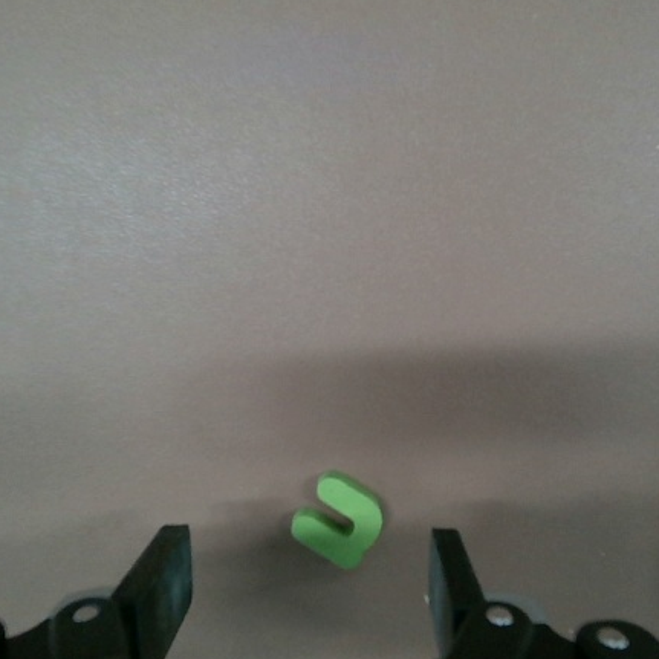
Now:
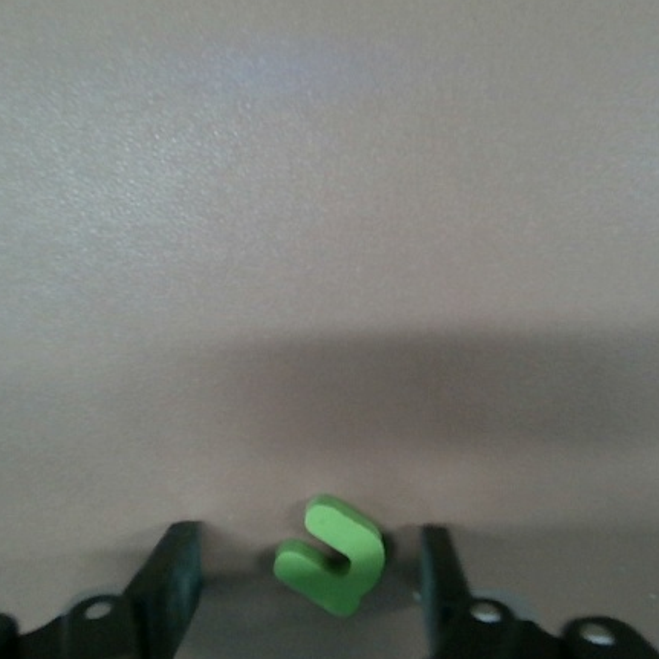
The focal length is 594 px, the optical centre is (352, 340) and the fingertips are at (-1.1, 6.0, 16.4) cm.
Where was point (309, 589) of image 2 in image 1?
[320, 547]
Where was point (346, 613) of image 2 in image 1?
[351, 566]
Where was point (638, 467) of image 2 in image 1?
[591, 448]
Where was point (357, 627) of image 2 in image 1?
[360, 576]
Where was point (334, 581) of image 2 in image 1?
[340, 541]
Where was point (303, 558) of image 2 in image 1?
[315, 521]
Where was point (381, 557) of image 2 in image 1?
[379, 520]
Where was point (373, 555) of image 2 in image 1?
[373, 518]
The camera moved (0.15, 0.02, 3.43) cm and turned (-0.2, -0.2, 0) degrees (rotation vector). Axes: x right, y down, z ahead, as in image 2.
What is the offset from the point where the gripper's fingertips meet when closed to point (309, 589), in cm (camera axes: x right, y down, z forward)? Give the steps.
Same point in image 1: (320, 547)
Lens distortion: small
With the camera's turn undone = (320, 547) rotated by (0.2, 0.2, 0) degrees = (322, 545)
Shift in y = 545 - 589 = -44 px
Pixels from centre = 545 - 340 = 205 px
Depth = (focal length * move down - pixels from centre * move ahead) / shift = (594 * 0.02 - 205 * 3.43) / (-44) = (11.88 - 703.15) / (-44) = -691.27 / (-44) = 15.7 cm
Right of the camera = (x - centre x) * depth / focal length = (309 - 352) * 15.7 / 594 = -1.1 cm
Down from the camera = (y - centre y) * depth / focal length = (589 - 340) * 15.7 / 594 = 6.6 cm
From the fingertips = (right, down, depth) - fingertips = (-1.1, 6.6, 15.7) - (-1.1, 6.0, 16.4) = (0.0, 0.6, -0.7) cm
Would closing now pinch that exact spot? yes
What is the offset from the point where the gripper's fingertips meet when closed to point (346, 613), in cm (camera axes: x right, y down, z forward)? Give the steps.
Same point in image 1: (351, 566)
Lens distortion: small
With the camera's turn undone = (351, 566) rotated by (0.2, 0.2, 0) degrees = (353, 564)
Shift in y = 564 - 613 = -49 px
Pixels from centre = 564 - 340 = 224 px
Depth = (focal length * move down - pixels from centre * move ahead) / shift = (594 * 0.02 - 224 * 3.43) / (-49) = (11.88 - 768.32) / (-49) = -756.44 / (-49) = 15.4 cm
Right of the camera = (x - centre x) * depth / focal length = (346 - 352) * 15.4 / 594 = -0.2 cm
Down from the camera = (y - centre y) * depth / focal length = (613 - 340) * 15.4 / 594 = 7.1 cm
From the fingertips = (right, down, depth) - fingertips = (-0.2, 7.1, 15.4) - (-1.1, 6.0, 16.4) = (0.9, 1.1, -1.0) cm
Would closing now pinch that exact spot? maybe
